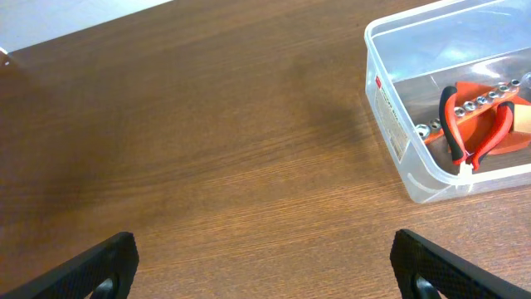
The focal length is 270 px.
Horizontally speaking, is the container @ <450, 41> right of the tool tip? yep
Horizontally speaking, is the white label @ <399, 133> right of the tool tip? yep
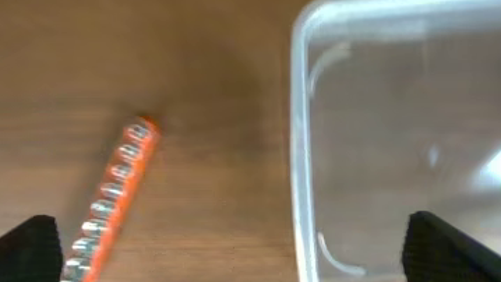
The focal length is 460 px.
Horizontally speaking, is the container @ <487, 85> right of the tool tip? yep
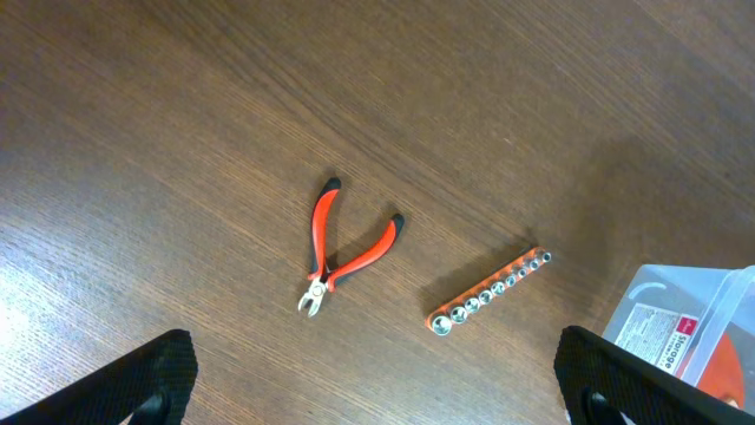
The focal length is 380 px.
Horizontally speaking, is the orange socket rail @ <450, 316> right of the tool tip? yep
